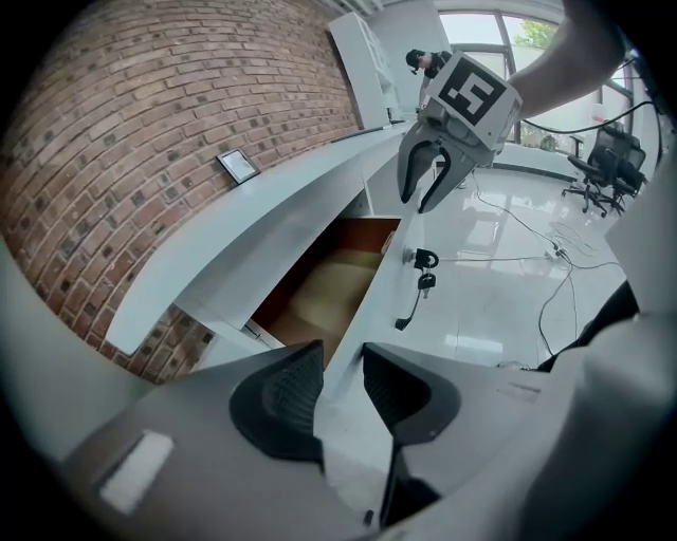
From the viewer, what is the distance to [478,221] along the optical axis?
982 mm

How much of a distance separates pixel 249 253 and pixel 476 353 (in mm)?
794

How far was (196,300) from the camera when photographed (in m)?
0.092

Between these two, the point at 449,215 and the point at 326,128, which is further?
the point at 449,215

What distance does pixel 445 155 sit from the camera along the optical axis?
158 mm

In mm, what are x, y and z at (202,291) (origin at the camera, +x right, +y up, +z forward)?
(-103, -19, 96)

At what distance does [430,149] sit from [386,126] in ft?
1.349

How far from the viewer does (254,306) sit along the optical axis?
0.138m

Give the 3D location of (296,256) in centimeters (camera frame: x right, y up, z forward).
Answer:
(-5.0, 1.0, 17.3)

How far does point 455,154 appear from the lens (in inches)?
5.77

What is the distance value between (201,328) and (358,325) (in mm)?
688

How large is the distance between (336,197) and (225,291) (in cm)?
18.0

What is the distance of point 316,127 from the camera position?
813 mm

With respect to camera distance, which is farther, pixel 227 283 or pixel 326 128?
pixel 326 128

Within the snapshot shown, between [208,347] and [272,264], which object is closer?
[272,264]

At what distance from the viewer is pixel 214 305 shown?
10.5 cm

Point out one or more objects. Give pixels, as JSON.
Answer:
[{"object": "table", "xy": [263, 217]}]

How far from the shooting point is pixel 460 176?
15.6cm
